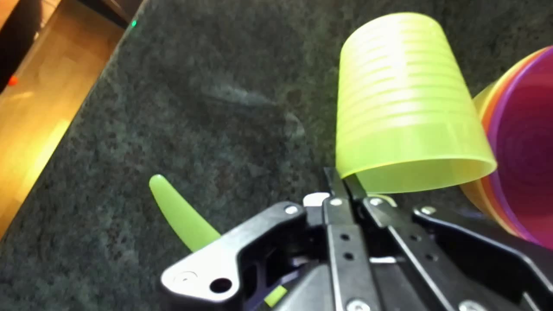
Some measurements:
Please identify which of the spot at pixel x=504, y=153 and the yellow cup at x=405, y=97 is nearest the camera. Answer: The yellow cup at x=405, y=97 is in front.
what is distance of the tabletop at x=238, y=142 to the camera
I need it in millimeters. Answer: 217 mm from the camera.
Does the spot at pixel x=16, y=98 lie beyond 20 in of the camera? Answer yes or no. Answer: Yes
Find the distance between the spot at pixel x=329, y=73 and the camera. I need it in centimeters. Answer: 21.7 cm.
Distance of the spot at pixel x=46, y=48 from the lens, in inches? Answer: Around 43.7 in.
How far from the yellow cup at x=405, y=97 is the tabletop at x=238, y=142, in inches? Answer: About 4.5 in, straight-line.
